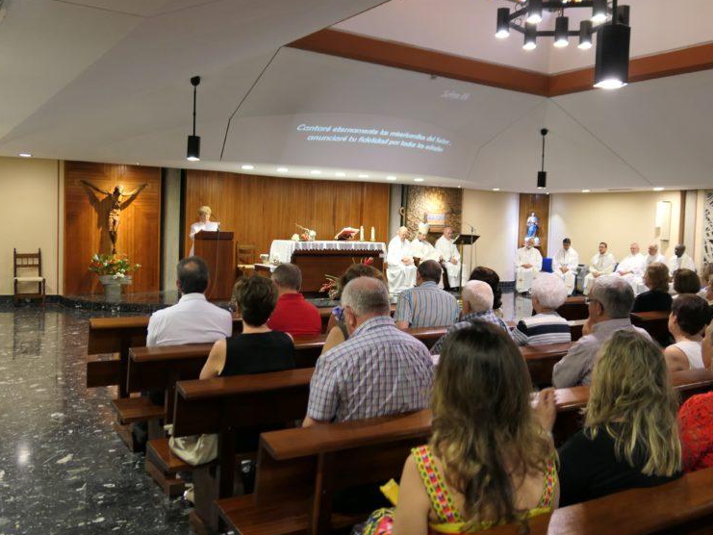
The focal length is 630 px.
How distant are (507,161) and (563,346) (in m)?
7.84

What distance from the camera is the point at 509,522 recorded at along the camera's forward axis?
1368 mm

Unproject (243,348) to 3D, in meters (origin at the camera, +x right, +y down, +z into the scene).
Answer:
(-0.50, 0.36, 2.79)

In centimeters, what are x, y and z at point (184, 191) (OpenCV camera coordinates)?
(-297, -131, 1090)

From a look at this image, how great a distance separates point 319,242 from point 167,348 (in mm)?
7062

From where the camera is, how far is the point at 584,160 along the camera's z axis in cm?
1037

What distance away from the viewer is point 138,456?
12.1ft

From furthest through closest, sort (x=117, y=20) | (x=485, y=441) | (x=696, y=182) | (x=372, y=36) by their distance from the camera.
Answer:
(x=696, y=182)
(x=372, y=36)
(x=117, y=20)
(x=485, y=441)

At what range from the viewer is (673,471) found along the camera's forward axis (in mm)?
1615

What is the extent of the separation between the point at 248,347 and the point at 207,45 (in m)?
2.04

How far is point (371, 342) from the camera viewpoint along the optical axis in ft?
7.16

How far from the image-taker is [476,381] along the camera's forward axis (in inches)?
54.9

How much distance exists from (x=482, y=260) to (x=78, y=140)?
8975 mm

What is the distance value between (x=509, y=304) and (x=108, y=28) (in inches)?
377

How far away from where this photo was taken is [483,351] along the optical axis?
55.8 inches

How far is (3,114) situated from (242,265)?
5544mm

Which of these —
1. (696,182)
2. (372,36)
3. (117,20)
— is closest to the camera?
(117,20)

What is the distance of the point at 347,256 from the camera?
10.2 meters

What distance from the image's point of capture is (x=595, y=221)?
13.9 metres

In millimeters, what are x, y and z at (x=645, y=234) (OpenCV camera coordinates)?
(5992, -691, 12844)

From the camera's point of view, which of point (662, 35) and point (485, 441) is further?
point (662, 35)

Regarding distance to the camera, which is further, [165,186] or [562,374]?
[165,186]

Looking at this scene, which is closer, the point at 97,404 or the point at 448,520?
the point at 448,520
